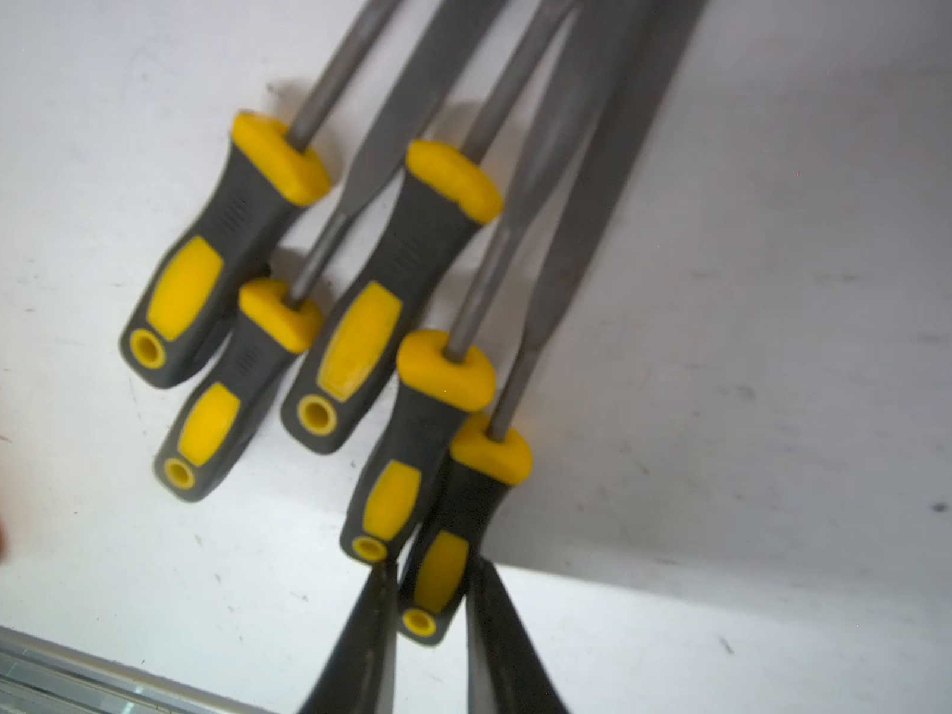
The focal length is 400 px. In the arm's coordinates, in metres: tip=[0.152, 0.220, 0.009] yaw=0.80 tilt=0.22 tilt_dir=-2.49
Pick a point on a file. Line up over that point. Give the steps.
File: at (467, 501)
Going straight down, the gripper lands at: (425, 583)
Offset right in the image ≈ 0.009 m
Offset up in the image ≈ 0.027 m
Image right, in the arm's axes = (cos(yaw), sin(yaw)) = (cos(0.80), sin(0.80)) = (0.697, 0.717)
Image up, in the arm's axes = (-sin(yaw), cos(yaw)) = (-0.717, 0.697)
Move = offset right · image right + offset up · image up = 0.009 · (0.697, 0.717) + 0.027 · (-0.717, 0.697) = (-0.013, 0.025) m
Goal = tip + move = (0.152, 0.220) + (-0.013, 0.025) = (0.139, 0.245) m
Distance to move = √((-0.013)² + 0.025²) = 0.028 m
Lined up before moving (within 0.02 m)? 0.028 ≥ 0.02, so no
